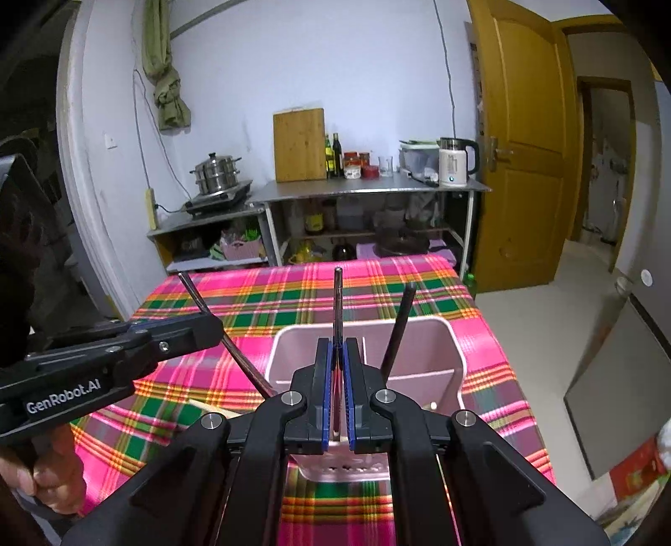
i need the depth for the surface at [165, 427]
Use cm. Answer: Approximately 26.4 cm.
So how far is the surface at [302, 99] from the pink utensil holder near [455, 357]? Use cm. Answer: approx 160.3 cm
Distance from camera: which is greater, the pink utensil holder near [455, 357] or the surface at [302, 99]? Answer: My answer is the surface at [302, 99].
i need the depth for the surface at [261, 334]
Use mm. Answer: I'd say 416 mm.
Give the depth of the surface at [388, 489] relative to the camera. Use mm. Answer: Around 197 mm.
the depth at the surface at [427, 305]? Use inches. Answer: Its depth is about 17.3 in.
